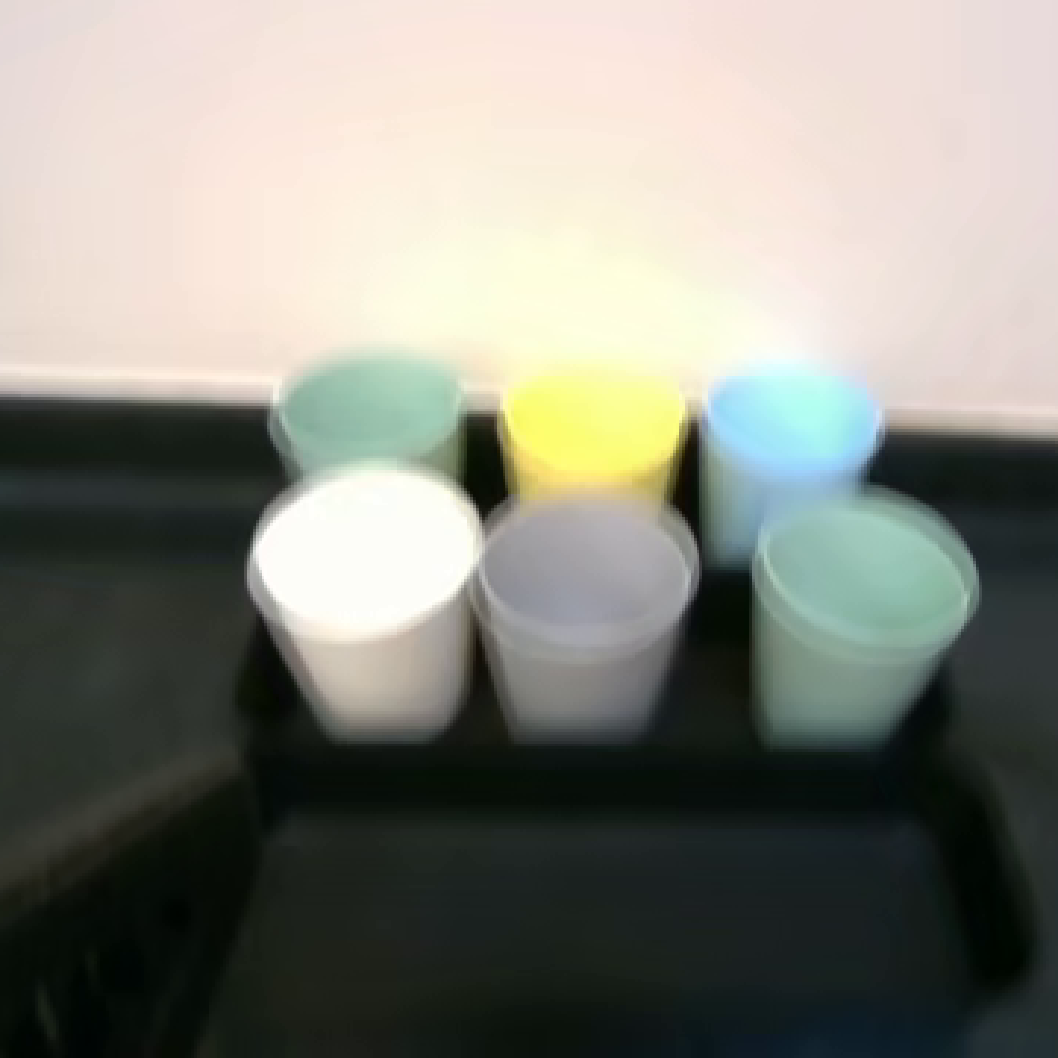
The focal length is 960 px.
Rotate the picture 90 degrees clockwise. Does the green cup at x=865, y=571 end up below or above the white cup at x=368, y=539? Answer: below
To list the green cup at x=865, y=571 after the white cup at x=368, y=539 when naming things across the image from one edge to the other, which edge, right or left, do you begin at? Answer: left
